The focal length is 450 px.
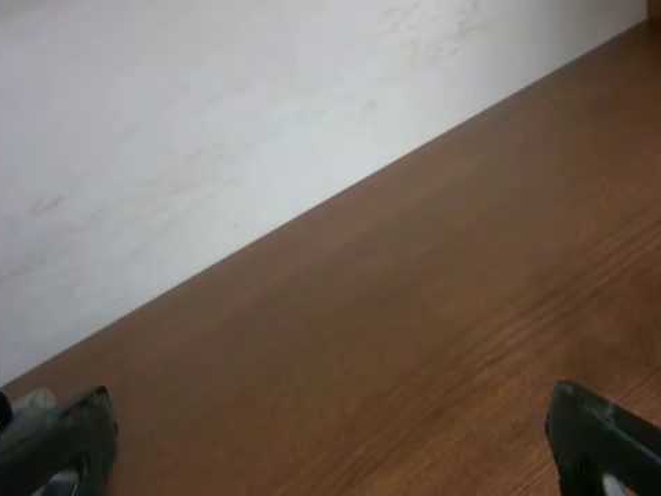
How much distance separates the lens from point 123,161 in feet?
1.801

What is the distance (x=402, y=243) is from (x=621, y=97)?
39.5 centimetres

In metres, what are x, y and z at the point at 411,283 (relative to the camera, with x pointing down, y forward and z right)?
(0.033, 0.425, 0.077)

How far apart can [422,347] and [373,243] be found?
0.189 m

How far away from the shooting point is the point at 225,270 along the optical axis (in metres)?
0.600

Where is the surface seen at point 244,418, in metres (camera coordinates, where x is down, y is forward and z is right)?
(0.135, 0.354, -0.068)

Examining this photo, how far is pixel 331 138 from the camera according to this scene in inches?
25.88

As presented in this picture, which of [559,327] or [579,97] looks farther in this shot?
[579,97]

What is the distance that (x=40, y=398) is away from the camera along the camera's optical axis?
0.438 metres

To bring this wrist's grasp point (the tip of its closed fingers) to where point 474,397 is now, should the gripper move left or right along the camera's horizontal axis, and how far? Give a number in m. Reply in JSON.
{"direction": "right", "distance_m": 0.095}

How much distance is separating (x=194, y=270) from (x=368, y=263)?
0.271m

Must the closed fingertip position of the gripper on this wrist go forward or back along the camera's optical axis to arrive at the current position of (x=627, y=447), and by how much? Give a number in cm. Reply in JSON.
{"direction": "back", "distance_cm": 2.5}

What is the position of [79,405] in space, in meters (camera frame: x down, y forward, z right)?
(0.030, 0.083, -0.047)

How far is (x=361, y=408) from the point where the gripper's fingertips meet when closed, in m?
0.239

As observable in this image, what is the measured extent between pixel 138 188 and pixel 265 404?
0.344 m

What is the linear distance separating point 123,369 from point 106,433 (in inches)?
17.17

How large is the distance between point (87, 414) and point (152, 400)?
37.0cm

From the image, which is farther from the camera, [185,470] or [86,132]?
[86,132]

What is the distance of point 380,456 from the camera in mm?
282

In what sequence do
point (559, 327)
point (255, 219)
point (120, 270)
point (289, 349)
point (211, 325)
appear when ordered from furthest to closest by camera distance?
point (255, 219)
point (120, 270)
point (211, 325)
point (289, 349)
point (559, 327)

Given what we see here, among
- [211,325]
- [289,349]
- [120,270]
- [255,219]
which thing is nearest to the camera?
[289,349]

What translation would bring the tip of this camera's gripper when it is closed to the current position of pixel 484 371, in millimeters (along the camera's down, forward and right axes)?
(52, 213, 107)

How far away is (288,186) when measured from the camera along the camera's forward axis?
650 mm

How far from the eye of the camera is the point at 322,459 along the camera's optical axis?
295mm

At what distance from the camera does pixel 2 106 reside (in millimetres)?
483

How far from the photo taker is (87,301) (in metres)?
0.576

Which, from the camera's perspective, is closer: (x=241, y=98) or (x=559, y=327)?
(x=559, y=327)
